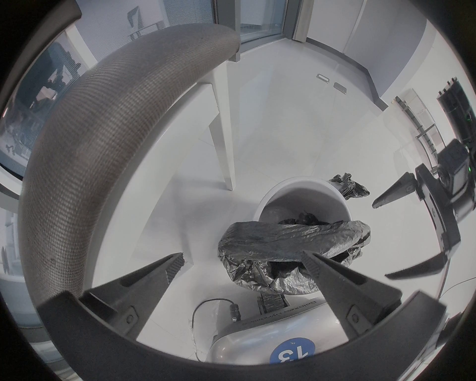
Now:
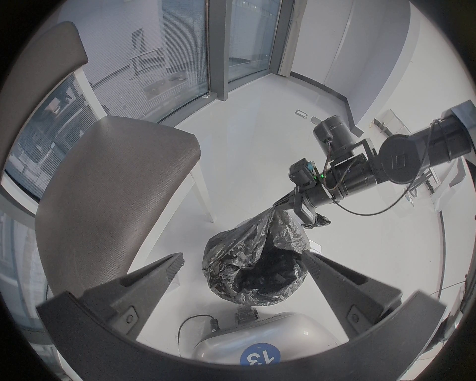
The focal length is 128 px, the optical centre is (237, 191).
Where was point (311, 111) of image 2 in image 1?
[333, 77]
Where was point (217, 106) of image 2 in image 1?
[229, 66]
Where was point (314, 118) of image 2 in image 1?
[337, 84]
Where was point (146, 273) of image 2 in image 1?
on the gripper
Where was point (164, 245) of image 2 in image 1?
[175, 219]
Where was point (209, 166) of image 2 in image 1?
[223, 127]
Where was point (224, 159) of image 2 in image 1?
[241, 119]
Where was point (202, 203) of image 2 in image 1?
[222, 158]
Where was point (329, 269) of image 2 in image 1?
on the gripper
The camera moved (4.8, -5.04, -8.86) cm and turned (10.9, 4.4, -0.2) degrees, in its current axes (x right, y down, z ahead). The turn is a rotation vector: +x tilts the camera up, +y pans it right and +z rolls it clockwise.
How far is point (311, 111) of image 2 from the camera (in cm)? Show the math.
In image 1: (333, 77)
Lens distortion: too large to triangulate
Depth ≈ 110.4 cm
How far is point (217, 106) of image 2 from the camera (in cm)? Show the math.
In image 1: (229, 66)
Lens distortion: too large to triangulate
Depth ≈ 98.1 cm
